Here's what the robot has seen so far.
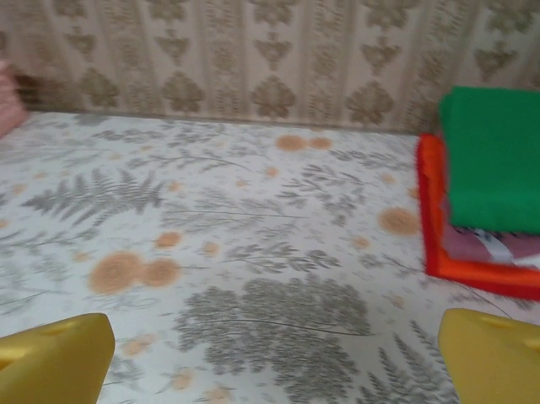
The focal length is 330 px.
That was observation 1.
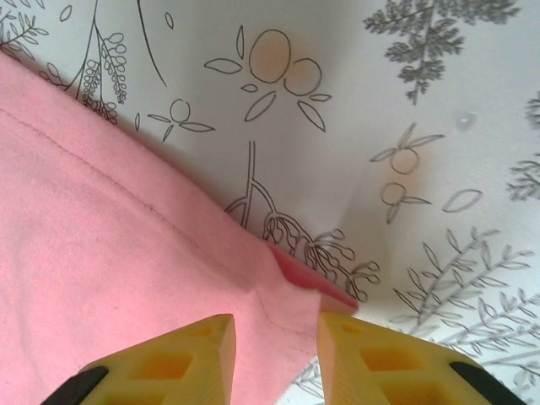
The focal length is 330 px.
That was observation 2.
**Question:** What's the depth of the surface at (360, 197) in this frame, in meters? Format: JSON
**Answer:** {"answer_m": 0.089}

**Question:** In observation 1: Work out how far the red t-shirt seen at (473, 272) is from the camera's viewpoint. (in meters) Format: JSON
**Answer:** {"answer_m": 0.267}

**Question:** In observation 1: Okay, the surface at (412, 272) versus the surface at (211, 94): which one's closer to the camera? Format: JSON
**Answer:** {"answer": "surface at (412, 272)"}

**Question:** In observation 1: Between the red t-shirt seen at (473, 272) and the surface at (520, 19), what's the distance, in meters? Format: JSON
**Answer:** {"answer_m": 0.319}

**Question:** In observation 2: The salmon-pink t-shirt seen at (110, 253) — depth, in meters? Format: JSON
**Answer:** {"answer_m": 0.118}

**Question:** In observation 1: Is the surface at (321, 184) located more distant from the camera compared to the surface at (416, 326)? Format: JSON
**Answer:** {"answer": true}

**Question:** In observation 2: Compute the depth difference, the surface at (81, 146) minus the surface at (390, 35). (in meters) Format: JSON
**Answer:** {"answer_m": 0.030}

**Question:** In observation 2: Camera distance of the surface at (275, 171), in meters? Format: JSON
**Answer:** {"answer_m": 0.093}

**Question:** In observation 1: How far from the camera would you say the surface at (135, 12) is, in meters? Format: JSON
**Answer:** {"answer_m": 0.437}

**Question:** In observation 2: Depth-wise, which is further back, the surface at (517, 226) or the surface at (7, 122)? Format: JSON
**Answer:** {"answer": "surface at (7, 122)"}

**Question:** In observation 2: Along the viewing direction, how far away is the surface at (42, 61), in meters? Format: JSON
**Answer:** {"answer_m": 0.102}

